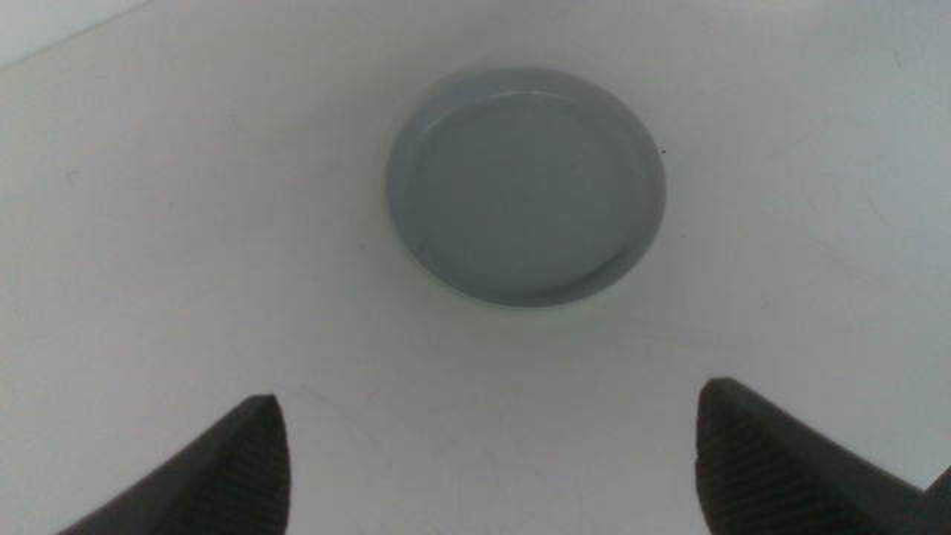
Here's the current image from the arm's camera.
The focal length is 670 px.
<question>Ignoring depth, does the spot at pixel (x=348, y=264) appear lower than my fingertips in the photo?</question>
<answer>no</answer>
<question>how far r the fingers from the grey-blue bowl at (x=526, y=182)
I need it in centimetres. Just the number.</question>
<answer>37.4</answer>
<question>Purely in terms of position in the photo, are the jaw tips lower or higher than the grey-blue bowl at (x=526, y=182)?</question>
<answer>lower</answer>
